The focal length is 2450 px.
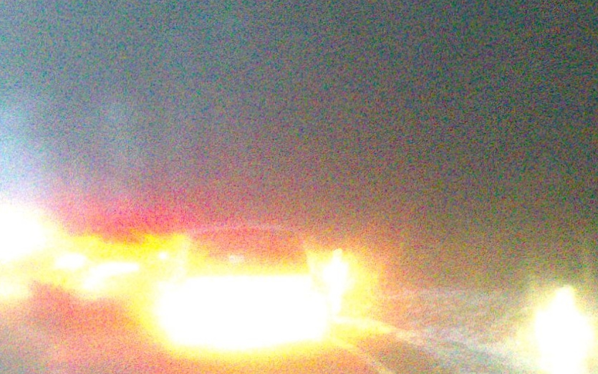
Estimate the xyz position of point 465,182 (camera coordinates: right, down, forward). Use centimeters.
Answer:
(304, -8, 4482)

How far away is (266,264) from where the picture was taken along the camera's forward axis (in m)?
22.4

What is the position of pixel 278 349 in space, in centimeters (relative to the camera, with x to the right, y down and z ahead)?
(-19, 147, 2233)

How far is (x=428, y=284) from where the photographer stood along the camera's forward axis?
43.0 metres

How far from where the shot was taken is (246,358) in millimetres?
22351

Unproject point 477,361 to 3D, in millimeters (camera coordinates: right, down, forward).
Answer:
(1706, 1656, 23479)

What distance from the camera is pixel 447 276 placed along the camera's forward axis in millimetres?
42705

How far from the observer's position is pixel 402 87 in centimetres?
4467

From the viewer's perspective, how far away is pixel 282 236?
898 inches

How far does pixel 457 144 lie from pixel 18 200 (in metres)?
13.6

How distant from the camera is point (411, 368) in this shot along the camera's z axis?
2305 centimetres

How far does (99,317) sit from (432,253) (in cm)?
1461

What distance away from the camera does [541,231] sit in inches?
1557

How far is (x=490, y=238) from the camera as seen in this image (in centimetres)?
4143
